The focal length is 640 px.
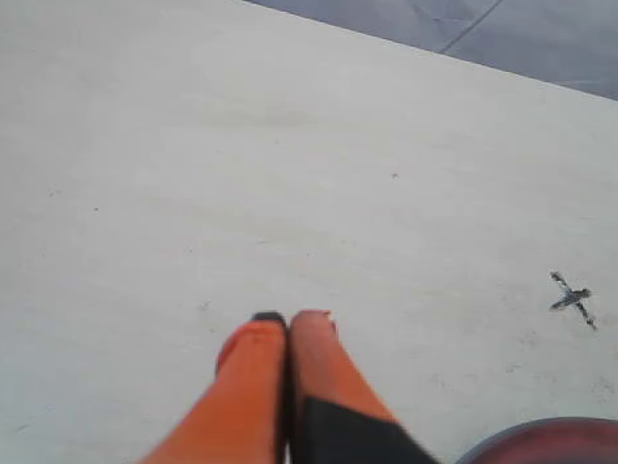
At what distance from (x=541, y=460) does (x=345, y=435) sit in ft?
0.952

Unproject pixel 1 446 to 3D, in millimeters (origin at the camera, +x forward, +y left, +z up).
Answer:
(277, 130, -90)

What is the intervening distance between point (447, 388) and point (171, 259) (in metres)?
0.170

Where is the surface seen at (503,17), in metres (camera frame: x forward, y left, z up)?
(0.777, -0.235, 0.260)

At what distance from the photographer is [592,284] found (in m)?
0.456

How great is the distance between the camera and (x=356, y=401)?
0.087m

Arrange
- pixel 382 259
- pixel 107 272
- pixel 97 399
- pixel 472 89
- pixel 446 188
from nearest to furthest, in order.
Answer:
pixel 97 399 < pixel 107 272 < pixel 382 259 < pixel 446 188 < pixel 472 89

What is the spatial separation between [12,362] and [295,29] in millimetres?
454

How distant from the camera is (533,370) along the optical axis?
0.386m

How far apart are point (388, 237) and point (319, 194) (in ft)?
0.190

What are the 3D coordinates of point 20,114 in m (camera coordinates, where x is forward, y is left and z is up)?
(0.437, 0.201, 0.082)

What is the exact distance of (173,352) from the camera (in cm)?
33.1

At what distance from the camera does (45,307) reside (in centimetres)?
33.1

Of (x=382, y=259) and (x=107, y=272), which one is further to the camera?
(x=382, y=259)

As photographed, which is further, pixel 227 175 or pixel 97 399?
pixel 227 175

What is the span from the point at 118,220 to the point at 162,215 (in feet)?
0.090

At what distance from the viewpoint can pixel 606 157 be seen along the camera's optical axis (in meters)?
0.601

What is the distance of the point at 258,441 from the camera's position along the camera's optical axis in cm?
7.7

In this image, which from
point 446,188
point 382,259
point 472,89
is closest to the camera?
point 382,259

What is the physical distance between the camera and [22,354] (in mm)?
309

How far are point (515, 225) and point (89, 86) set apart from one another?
33.8 centimetres

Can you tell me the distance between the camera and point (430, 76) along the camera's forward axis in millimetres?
643

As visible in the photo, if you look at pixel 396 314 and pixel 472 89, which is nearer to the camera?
pixel 396 314
